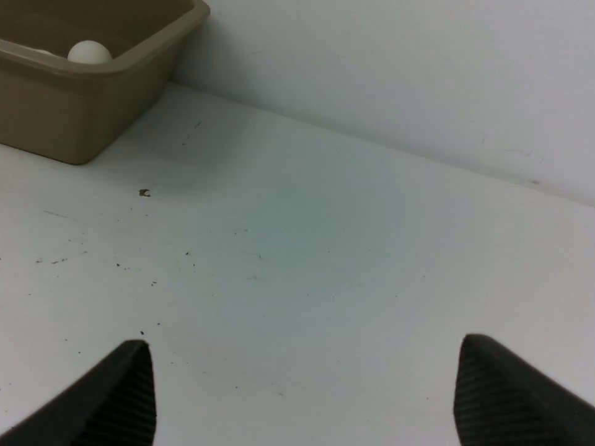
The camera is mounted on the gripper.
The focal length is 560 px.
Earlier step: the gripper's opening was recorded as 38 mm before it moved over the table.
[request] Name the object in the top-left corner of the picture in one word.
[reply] Bin
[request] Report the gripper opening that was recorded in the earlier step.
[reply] The recorded gripper opening was 38 mm.
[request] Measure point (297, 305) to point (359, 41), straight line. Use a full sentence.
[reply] The distance from point (297, 305) to point (359, 41) is 29.6 cm.
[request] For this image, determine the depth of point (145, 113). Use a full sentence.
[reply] From where the picture was taken, point (145, 113) is about 52.8 cm away.
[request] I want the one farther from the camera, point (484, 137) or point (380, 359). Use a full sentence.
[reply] Comparing how far point (484, 137) and point (380, 359) are from the camera, the farther is point (484, 137).
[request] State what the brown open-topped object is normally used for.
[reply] Holding or storing items
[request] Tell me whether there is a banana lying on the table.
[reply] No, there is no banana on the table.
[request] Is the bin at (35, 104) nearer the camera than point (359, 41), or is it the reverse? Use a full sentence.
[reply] Depth-wise, of the bin at (35, 104) and point (359, 41), the nearer is the bin at (35, 104).
